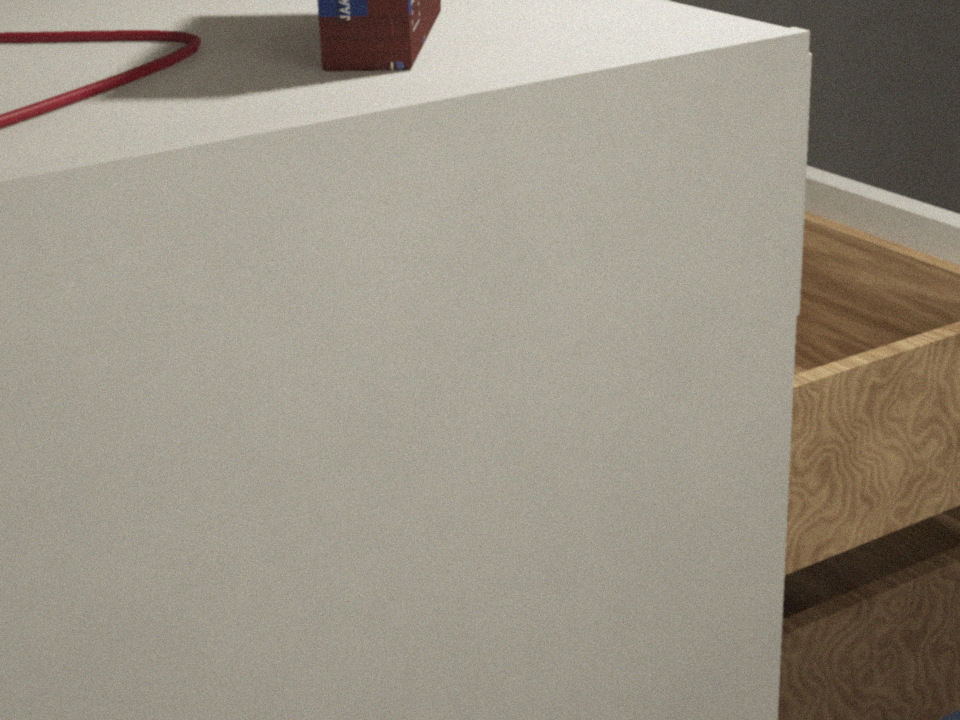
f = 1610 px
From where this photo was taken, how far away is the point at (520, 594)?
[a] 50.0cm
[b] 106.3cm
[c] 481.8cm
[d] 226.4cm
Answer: [a] 50.0cm
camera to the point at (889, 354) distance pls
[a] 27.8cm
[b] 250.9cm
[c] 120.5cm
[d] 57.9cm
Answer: [d] 57.9cm
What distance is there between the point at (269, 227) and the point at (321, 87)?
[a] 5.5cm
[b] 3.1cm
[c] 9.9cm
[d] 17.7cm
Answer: [a] 5.5cm
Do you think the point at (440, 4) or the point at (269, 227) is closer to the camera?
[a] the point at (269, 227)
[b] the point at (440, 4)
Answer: [a] the point at (269, 227)
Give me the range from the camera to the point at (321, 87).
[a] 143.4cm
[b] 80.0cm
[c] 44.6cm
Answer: [c] 44.6cm
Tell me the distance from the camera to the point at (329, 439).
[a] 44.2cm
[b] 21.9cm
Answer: [a] 44.2cm
